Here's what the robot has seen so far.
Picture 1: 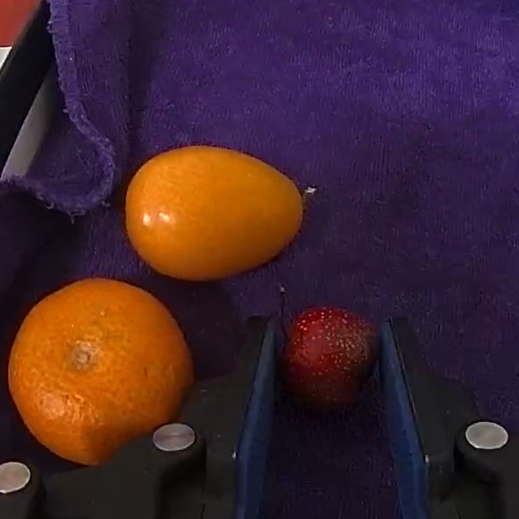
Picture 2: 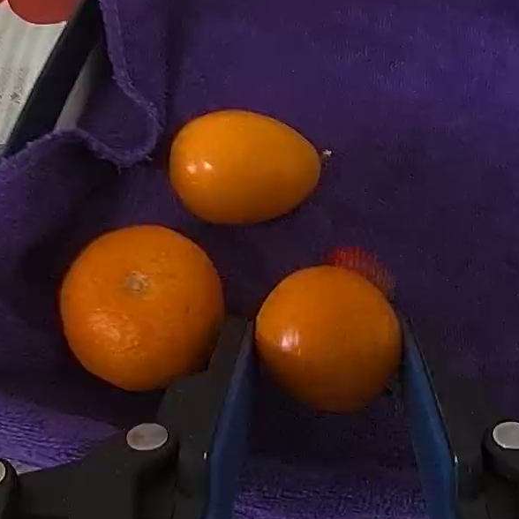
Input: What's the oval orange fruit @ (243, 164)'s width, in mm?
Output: 30
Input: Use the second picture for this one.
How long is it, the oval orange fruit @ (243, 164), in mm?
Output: 42
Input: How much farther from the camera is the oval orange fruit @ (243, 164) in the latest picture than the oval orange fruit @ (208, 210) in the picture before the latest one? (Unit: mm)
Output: 22
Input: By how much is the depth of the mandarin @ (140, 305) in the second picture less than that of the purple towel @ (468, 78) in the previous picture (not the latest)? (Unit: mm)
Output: 75
